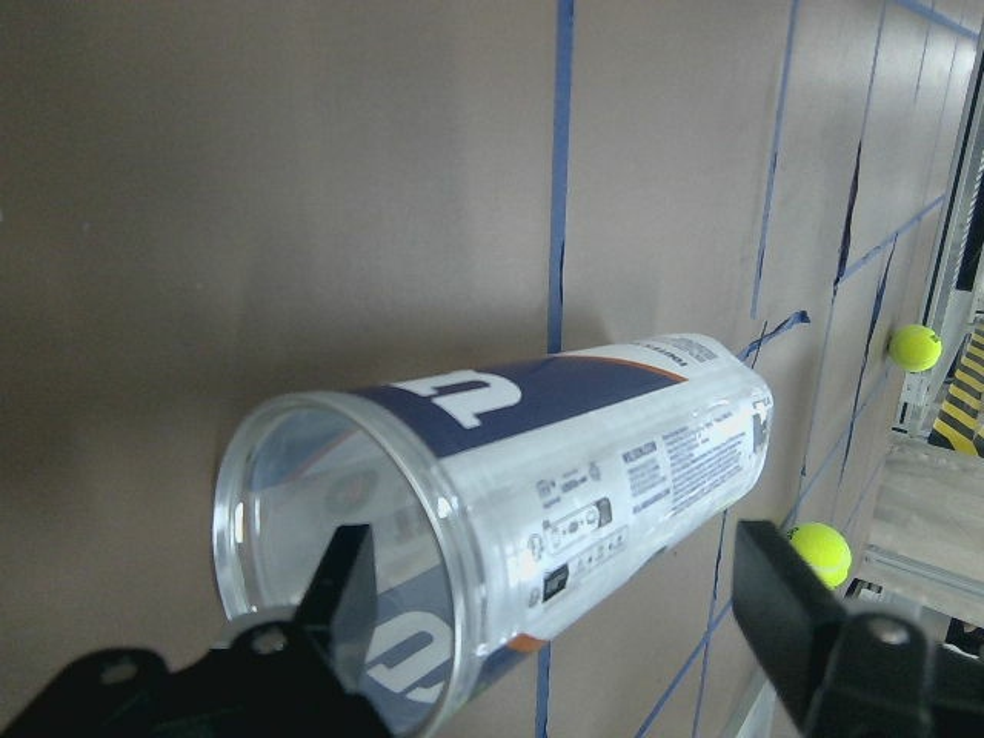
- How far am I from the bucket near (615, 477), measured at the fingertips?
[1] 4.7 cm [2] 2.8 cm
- 2
